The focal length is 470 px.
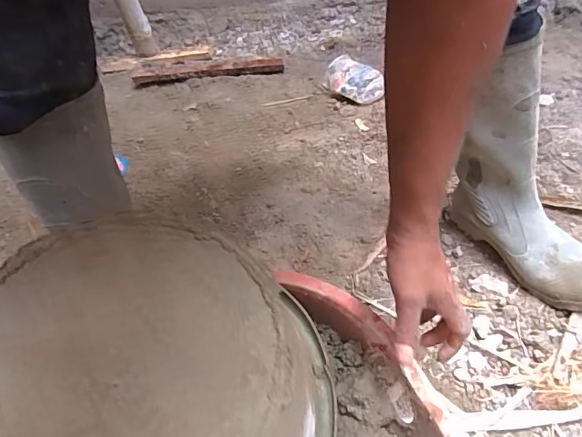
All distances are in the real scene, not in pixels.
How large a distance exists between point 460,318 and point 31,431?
365 mm

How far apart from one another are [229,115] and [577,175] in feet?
2.53

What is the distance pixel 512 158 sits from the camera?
59.7cm

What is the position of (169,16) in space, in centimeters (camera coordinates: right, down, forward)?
(-38.4, -64.6, 154.6)

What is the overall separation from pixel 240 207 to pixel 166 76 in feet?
2.15

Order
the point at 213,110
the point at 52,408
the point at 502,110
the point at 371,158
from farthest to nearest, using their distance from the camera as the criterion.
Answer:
the point at 213,110 → the point at 371,158 → the point at 502,110 → the point at 52,408

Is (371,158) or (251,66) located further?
(251,66)

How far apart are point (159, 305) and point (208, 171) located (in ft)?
2.22

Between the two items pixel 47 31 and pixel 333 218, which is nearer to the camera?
pixel 47 31

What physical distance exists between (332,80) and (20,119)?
80.0cm

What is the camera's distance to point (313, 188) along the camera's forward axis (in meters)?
0.85

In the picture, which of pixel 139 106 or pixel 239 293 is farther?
pixel 139 106

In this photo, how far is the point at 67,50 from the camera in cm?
48.0

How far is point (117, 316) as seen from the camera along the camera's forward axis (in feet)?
0.95

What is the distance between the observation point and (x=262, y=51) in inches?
55.22

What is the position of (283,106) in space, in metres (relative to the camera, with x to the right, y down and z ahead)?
(-0.015, -0.279, 1.172)

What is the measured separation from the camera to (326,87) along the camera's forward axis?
1213 millimetres

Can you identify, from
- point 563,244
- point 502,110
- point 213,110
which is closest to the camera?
point 502,110

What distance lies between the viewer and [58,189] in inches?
21.68

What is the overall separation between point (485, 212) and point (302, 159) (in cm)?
38.6

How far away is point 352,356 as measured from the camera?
1.695 feet

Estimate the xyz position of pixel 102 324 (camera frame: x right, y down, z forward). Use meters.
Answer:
(-0.112, 0.064, 0.286)

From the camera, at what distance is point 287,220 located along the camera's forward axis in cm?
78.8
